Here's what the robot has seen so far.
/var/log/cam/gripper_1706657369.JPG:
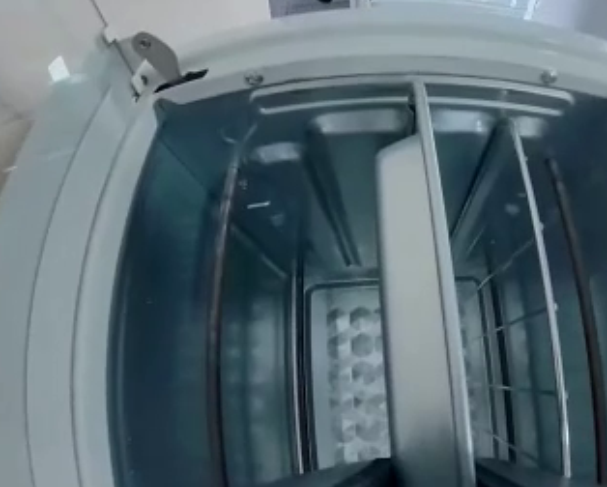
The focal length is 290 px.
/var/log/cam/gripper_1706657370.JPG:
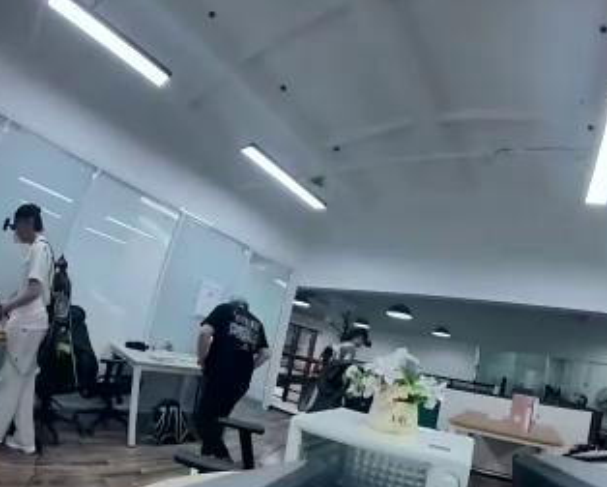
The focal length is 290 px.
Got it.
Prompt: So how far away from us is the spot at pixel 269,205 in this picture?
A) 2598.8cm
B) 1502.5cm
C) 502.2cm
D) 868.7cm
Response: C)

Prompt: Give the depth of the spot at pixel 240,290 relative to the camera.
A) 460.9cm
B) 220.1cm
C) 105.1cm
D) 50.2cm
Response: A)

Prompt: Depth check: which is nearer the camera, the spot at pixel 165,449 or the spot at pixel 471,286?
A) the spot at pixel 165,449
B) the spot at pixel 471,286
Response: A)

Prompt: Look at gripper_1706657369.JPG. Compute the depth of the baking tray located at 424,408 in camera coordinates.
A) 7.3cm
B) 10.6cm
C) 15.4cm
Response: A)

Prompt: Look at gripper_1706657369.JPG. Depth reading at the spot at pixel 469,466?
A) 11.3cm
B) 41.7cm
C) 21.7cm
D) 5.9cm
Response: D)

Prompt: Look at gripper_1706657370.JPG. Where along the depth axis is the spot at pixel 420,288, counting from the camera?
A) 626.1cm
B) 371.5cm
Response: B)

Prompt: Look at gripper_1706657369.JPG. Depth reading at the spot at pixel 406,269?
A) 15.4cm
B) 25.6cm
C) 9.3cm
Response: C)

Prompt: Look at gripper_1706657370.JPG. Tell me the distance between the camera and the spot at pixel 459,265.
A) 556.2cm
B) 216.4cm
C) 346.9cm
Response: C)

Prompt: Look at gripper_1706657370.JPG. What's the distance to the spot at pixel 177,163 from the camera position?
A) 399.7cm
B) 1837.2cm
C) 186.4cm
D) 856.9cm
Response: A)

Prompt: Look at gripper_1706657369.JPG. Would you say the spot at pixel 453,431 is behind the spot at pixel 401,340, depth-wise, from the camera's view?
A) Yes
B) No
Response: B)

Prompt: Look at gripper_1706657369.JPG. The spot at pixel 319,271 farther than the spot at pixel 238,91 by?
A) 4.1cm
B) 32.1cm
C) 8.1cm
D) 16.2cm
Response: D)

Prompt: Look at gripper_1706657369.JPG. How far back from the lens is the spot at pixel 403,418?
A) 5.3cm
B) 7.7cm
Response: B)

